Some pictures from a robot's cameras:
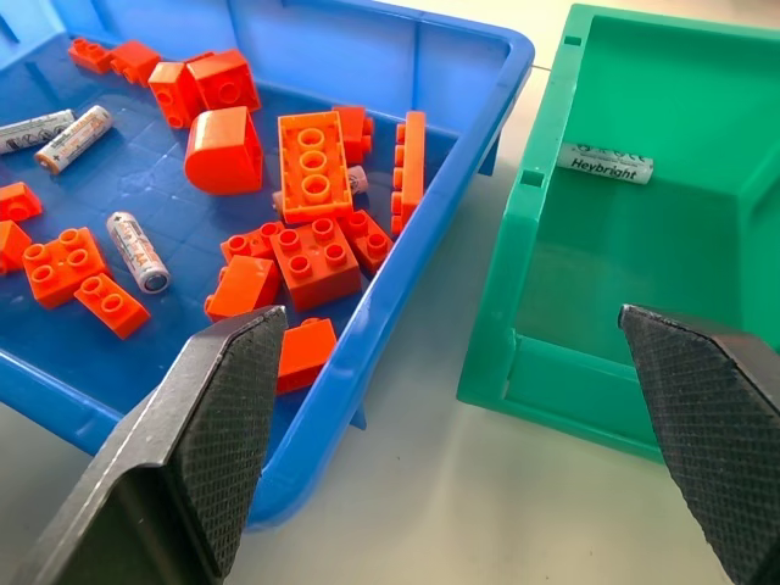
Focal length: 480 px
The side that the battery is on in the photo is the left.
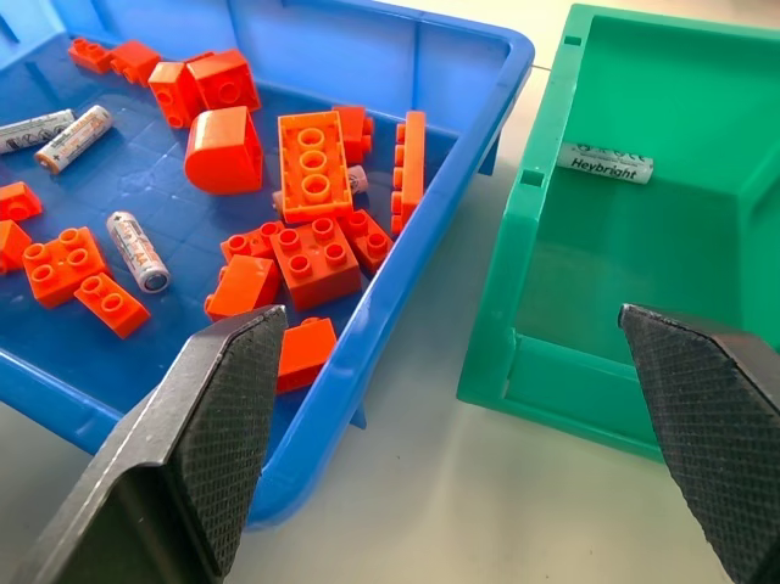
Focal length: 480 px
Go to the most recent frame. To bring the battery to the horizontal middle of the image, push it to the right.
